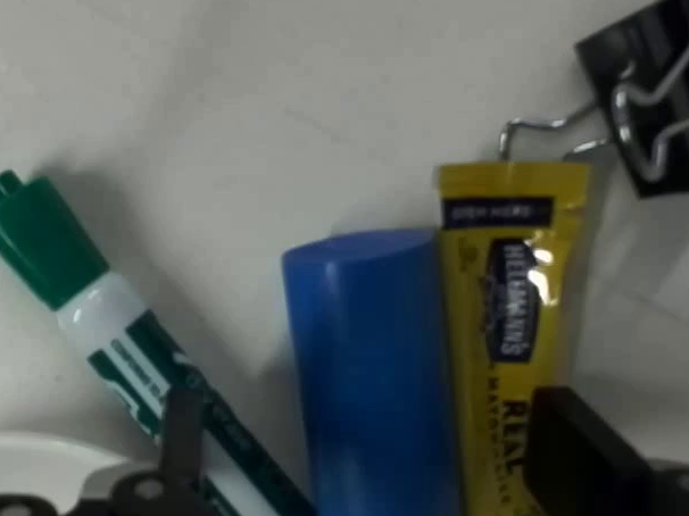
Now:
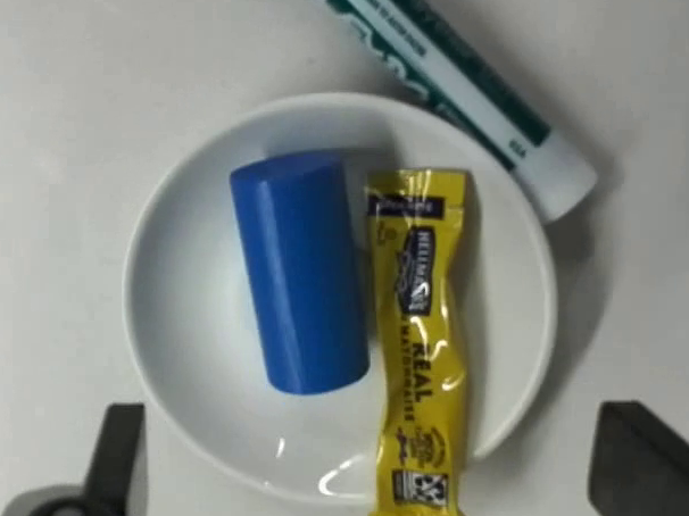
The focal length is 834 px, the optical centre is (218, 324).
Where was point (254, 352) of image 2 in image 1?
out of view
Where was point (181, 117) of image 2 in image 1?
out of view
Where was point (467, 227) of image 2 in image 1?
out of view
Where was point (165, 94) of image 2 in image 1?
out of view
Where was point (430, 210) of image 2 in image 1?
out of view
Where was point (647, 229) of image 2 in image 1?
out of view
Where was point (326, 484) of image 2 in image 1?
out of view
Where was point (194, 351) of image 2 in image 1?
out of view
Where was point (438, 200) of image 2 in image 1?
out of view
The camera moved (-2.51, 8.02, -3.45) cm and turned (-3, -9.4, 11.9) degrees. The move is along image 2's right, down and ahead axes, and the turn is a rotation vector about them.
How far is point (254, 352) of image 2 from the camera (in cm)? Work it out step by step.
In image 1: out of view, so can't triangulate
Estimated depth ≈ 26.0 cm
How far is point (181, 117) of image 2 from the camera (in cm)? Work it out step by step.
In image 1: out of view, so can't triangulate
Estimated depth ≈ 23.8 cm
